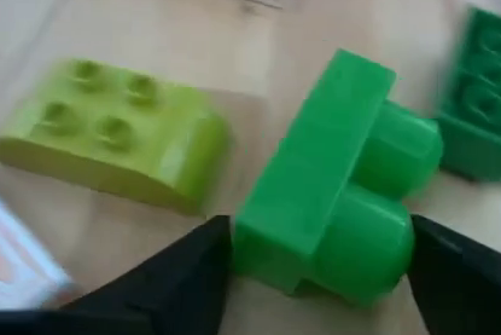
(1) Ignore everything else; how wide is the round stud @ 398,229?
Solution: 0.021 m.
(2) depth from camera for the light green brick @ 115,137
Solution: 0.101 m.
(3) What's the distance to the round stud @ 398,229 from the camera position?
Solution: 0.089 m.
